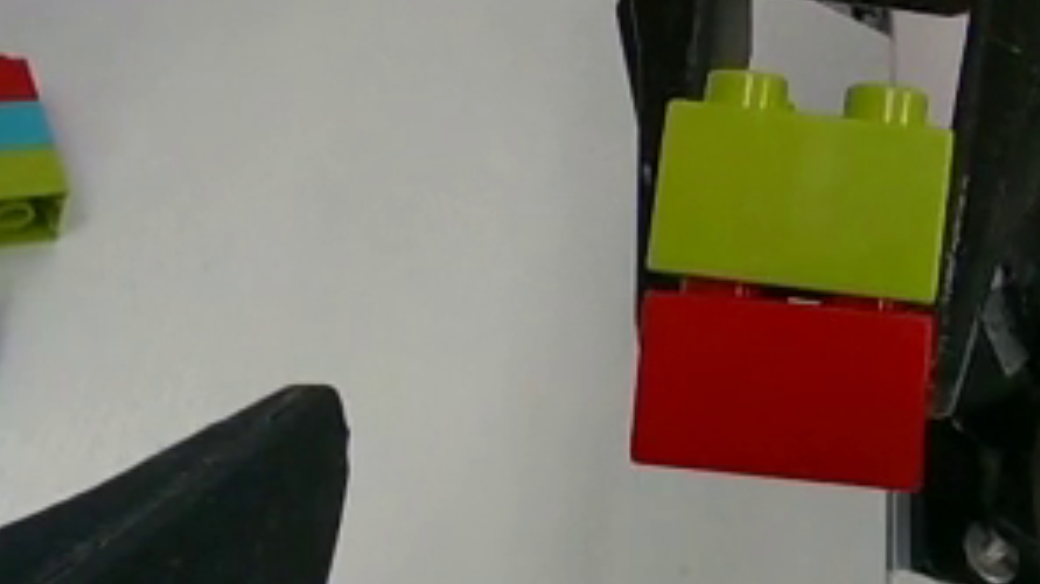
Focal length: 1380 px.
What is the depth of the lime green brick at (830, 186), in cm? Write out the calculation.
Physical size ≈ 3.0 cm
Endpoints: (660, 169), (942, 198)
Size in the image = √((942 − 660)² + (198 − 169)²) = 283 px
Depth = focal length × physical size / size in the image = 1380 × 3.0 / 283 = 14.6 cm
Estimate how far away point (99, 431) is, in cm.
44.7
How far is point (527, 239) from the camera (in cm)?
58.0
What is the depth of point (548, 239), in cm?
58.5
